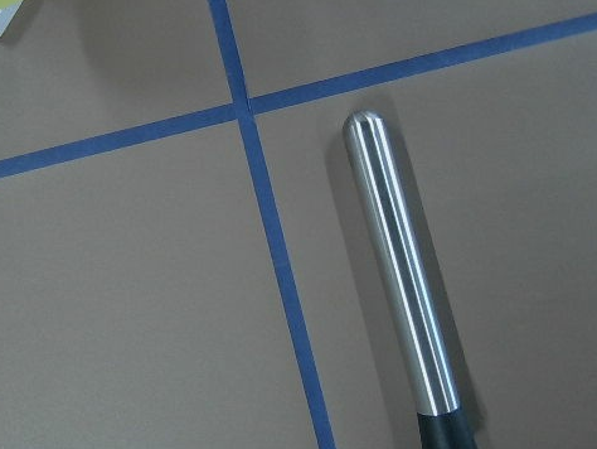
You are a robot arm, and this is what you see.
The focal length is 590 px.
The point at (30, 180) lies at roughly 33cm from the camera.
Measured from the camera, the point at (233, 262) is 34cm away.
The depth of the point at (499, 406) is 36cm.
From the viewpoint of this photo, the point at (355, 133) is 33cm away.
From the lens, the point at (416, 257) is about 33cm away.
